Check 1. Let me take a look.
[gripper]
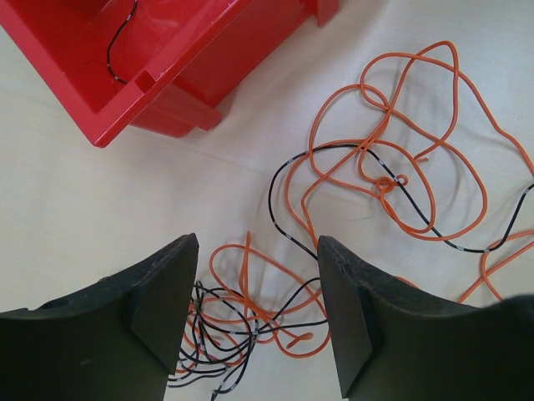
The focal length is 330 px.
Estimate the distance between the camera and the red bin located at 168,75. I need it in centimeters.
13.0

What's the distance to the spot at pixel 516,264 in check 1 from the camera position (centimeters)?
18.1

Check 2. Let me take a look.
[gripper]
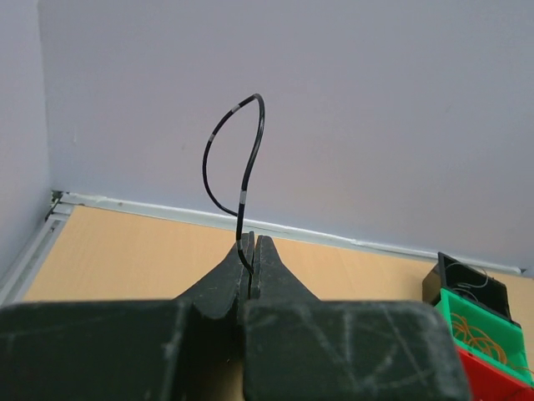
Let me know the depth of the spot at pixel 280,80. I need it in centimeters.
51.9

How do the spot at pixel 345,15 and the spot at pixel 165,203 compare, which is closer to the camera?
spot at pixel 345,15

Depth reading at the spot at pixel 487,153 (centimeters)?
65.5

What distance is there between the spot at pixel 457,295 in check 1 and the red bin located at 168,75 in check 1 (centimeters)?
19.1

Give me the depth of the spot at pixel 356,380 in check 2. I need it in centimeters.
2.9

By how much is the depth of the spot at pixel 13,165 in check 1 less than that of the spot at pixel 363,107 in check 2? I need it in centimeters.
32.8

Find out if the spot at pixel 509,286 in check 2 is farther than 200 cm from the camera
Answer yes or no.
no

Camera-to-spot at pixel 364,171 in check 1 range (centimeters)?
19.3

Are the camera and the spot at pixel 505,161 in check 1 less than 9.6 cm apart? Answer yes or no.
no

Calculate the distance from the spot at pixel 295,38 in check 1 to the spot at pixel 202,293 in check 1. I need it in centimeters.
17.0

